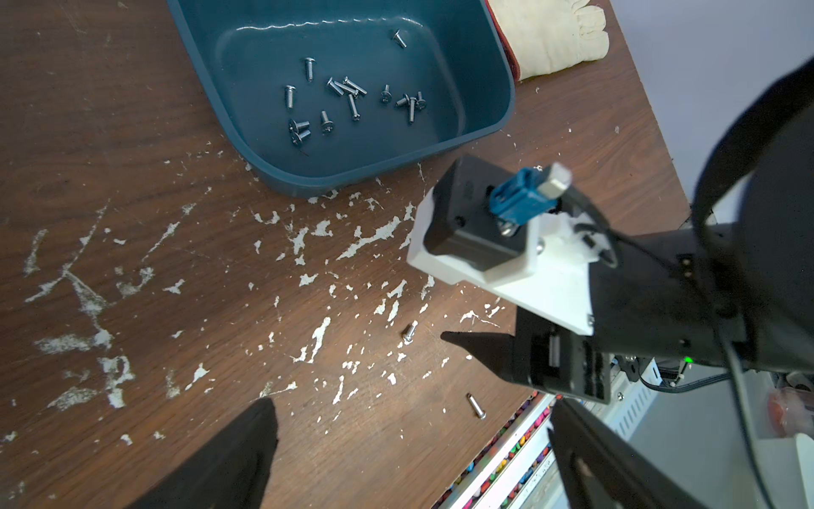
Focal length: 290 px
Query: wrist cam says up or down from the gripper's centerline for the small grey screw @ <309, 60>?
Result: up
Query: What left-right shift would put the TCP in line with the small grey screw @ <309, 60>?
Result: left by 87 mm
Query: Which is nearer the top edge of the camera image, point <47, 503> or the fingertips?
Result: the fingertips
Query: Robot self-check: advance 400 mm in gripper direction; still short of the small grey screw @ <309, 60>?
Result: no
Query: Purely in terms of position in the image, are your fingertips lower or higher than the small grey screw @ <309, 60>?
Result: lower
